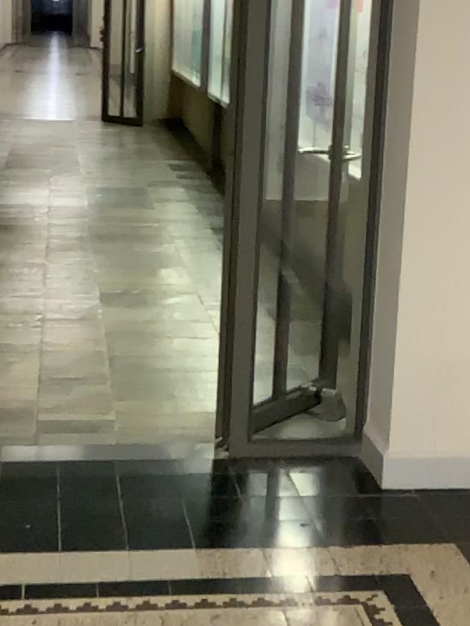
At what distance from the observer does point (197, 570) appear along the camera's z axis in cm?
368

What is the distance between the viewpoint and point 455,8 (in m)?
4.05

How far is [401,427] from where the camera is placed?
437 cm

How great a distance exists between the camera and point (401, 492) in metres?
4.34

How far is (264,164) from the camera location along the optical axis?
436cm

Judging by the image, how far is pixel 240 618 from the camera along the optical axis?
3.45 m

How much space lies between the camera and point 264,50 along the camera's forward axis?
14.0ft

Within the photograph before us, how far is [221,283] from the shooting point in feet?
15.0
